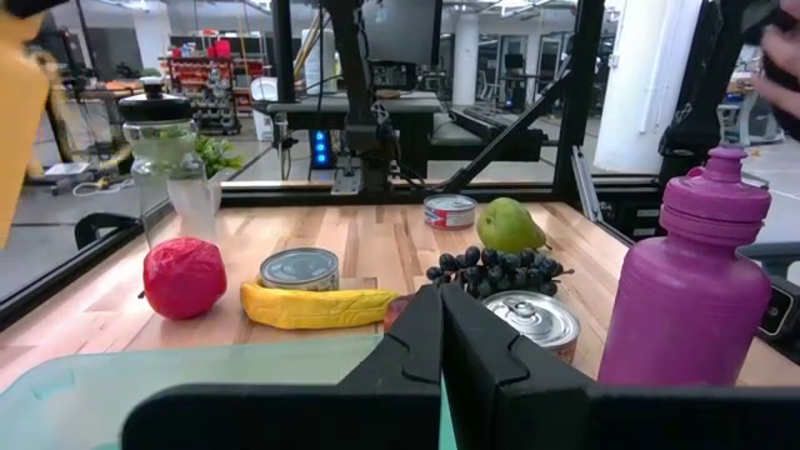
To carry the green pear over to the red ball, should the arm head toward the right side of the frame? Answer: No.
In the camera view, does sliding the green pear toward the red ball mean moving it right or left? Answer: Left.
